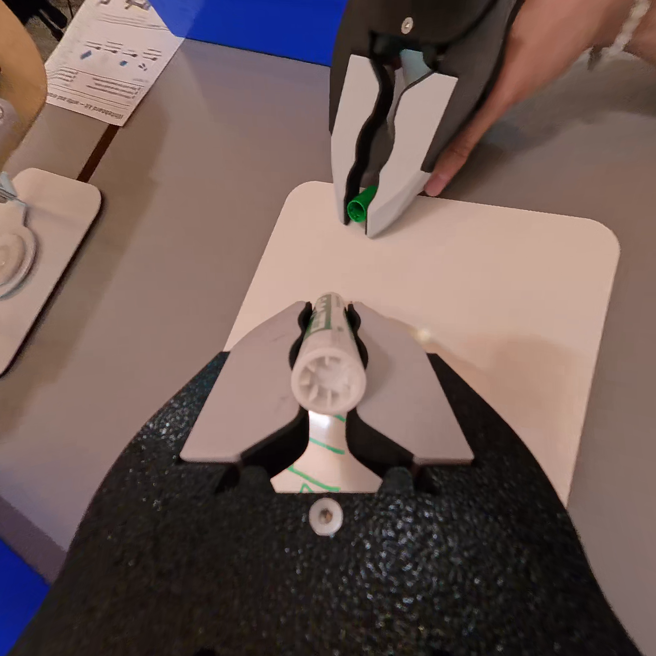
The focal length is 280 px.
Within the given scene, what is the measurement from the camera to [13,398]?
260 millimetres

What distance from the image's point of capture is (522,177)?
0.630 feet

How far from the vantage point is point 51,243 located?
0.965 feet

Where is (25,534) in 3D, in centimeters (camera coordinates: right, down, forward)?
(-24.4, 16.7, 22.2)

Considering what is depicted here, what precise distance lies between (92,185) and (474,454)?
16.49 inches

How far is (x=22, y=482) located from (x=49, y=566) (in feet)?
0.24

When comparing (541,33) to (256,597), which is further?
(541,33)

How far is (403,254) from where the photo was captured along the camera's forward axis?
199mm

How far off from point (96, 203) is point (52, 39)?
266.8cm

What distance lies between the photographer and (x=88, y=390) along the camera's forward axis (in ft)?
0.79

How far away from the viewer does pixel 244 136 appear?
268 mm

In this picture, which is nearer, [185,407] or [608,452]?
[185,407]

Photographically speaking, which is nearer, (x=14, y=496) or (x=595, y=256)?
(x=595, y=256)

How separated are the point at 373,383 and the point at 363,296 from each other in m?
0.12

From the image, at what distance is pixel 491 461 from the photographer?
0.06 m

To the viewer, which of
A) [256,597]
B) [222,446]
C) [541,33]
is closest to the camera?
[256,597]

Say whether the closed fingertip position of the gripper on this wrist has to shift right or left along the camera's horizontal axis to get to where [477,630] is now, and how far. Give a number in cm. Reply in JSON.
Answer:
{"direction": "right", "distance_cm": 2.1}

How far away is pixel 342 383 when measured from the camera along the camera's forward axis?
0.223 ft

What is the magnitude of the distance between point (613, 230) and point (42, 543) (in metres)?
0.47

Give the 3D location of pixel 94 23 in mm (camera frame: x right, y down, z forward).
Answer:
(-328, -429, 388)

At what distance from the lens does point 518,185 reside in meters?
0.19

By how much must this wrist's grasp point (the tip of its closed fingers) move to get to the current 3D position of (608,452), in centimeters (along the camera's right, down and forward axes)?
(14.9, 7.6, 0.2)

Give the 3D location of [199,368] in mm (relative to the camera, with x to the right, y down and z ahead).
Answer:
(-102, 32, 219)

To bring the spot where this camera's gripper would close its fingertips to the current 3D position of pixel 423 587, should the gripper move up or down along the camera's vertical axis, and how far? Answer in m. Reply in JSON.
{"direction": "down", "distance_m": 0.050}

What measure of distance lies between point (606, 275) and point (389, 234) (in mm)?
133

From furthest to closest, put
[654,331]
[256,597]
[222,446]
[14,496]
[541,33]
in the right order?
[14,496]
[654,331]
[541,33]
[222,446]
[256,597]

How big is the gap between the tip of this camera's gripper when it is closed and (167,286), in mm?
179
